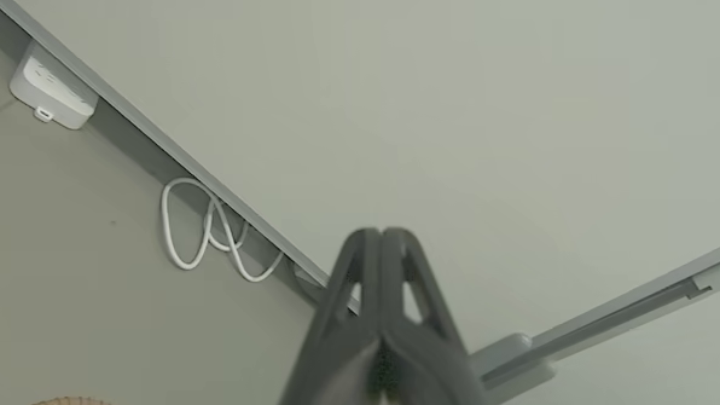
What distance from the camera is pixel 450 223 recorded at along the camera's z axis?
0.809 metres

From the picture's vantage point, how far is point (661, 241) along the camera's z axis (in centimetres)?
78.7

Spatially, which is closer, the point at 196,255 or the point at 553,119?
the point at 553,119

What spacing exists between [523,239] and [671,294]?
0.246 m

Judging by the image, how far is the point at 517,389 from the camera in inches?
38.70

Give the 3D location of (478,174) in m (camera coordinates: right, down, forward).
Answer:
(0.157, -0.037, 0.761)

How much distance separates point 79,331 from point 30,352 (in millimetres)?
57

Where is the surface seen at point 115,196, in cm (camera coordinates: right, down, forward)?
(-30.9, -0.8, 77.1)

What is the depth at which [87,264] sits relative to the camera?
0.685 m

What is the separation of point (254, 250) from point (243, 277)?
64 millimetres

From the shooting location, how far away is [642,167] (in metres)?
0.728

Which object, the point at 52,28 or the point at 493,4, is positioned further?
the point at 52,28

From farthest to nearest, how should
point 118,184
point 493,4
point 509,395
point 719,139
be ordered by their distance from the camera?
point 509,395, point 118,184, point 719,139, point 493,4

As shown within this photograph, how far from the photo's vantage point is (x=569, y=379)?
0.961 metres

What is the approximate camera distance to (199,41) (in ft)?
2.305

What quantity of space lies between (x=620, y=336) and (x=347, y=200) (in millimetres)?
481

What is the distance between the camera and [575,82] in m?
0.676

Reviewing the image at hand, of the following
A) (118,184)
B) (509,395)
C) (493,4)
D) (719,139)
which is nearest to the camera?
(493,4)

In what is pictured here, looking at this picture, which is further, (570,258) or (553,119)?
(570,258)

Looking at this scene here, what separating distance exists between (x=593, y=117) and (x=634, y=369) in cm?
46.9

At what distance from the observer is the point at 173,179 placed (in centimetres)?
86.3

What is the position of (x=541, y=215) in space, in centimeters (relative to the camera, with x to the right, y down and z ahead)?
(24.8, 1.7, 78.5)

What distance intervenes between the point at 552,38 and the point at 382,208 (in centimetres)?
30.9
